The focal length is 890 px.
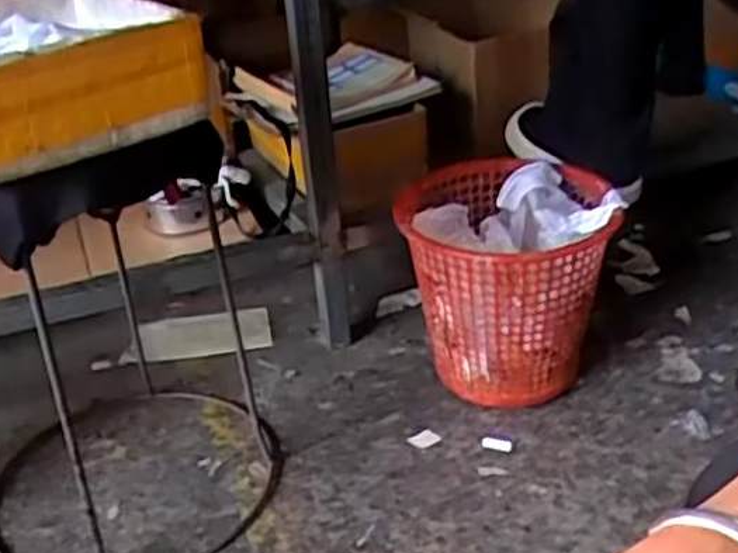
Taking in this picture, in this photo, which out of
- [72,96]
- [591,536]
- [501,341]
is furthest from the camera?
[501,341]

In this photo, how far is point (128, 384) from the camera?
124.4cm

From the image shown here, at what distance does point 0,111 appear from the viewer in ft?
2.13

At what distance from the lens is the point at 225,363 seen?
1.28m

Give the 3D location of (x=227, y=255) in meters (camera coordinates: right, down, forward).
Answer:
(-0.186, -0.028, 1.165)

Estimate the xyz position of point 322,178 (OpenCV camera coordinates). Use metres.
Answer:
(-0.062, -0.132, 1.198)

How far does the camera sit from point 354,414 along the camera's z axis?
116.8 centimetres

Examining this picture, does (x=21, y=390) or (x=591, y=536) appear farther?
(x=21, y=390)

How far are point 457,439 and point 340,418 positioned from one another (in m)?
0.16

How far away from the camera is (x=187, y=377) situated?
1.26 metres

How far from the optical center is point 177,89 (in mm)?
747

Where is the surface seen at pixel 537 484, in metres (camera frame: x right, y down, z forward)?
(0.192, 0.238, 1.032)

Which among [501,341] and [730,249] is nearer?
[501,341]

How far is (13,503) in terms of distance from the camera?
3.438 ft

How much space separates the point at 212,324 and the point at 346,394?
27.2 cm

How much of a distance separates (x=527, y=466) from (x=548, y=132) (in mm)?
462

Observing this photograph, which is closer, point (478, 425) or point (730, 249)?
point (478, 425)

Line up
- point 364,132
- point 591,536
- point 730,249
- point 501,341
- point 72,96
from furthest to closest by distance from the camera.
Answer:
point 730,249 → point 364,132 → point 501,341 → point 591,536 → point 72,96

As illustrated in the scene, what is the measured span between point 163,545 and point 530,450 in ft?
1.45

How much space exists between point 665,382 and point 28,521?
80.0 centimetres

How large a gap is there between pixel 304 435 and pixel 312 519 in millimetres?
146

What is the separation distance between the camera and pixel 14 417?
4.068ft

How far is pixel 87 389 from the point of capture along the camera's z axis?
1.24m
